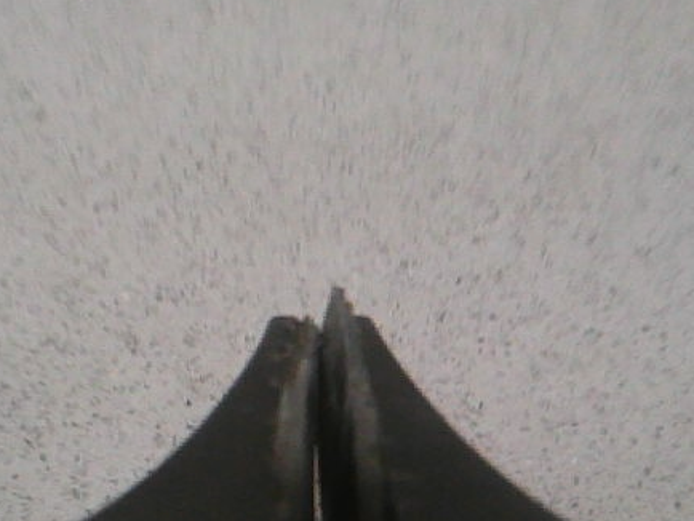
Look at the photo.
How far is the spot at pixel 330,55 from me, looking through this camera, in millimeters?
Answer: ~366 millimeters
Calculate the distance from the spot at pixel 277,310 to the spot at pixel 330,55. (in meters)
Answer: ~0.142 meters
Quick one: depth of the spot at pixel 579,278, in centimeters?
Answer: ~30.1 centimeters
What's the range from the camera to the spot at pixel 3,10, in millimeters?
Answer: ~367 millimeters
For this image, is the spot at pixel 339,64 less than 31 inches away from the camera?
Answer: yes
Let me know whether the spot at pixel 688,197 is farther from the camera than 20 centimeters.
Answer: yes
